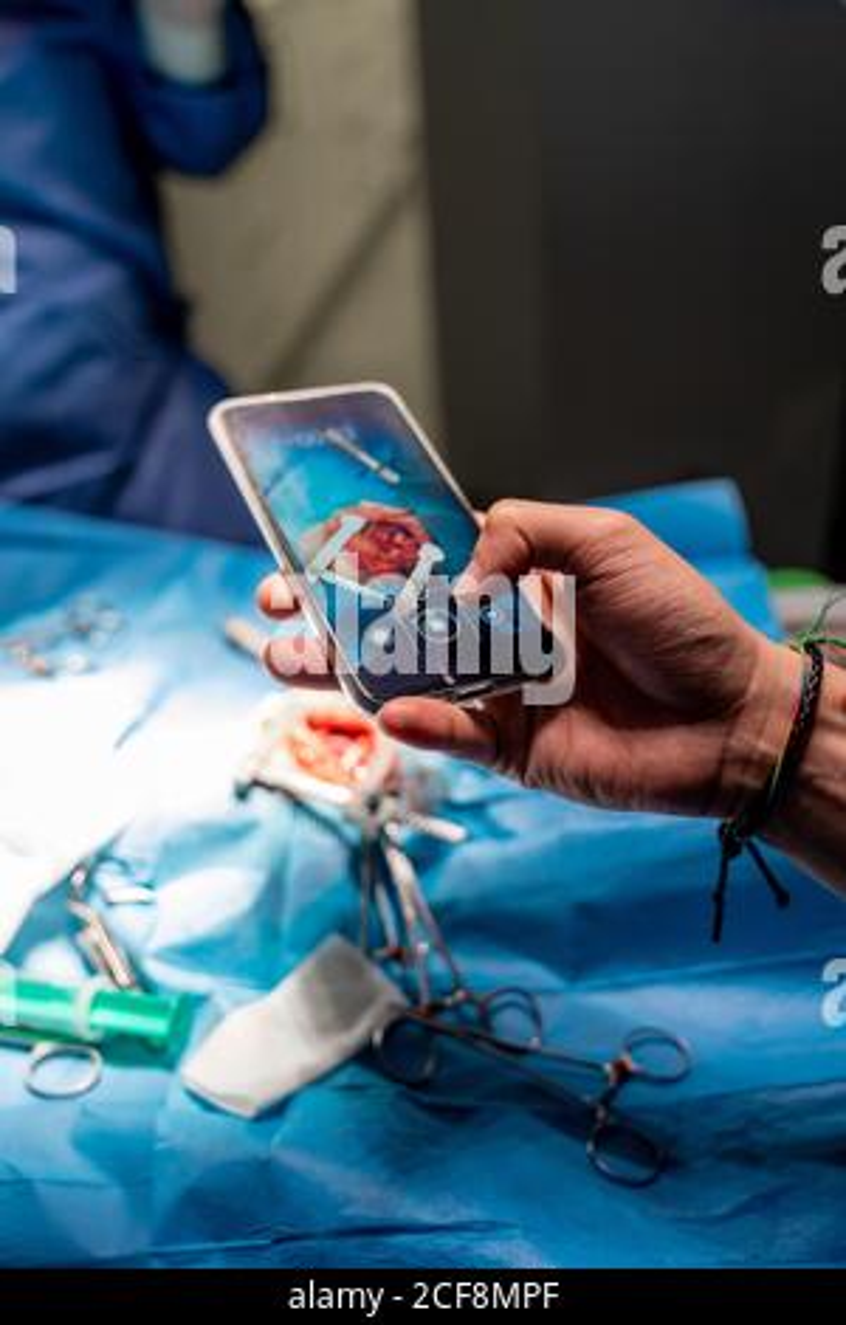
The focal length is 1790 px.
Check which of the surface at column 624, row 742 and the surface at column 187, row 652 is farther from the camera. -> The surface at column 187, row 652
Can you tell how far the white gauze pad seen at column 294, row 1033 is from the camera (mm)? -> About 692 mm
Taking 1400 mm as the threshold, is the surface at column 29, row 1137 beyond it from the camera? Yes or no? -> No
How far is the surface at column 458, row 649 from where the picture was taken (mm)? -> About 674 mm
How far is the surface at column 29, row 1137 to the white gauze pad seen at column 294, row 1033 (mm)? -> About 106 mm
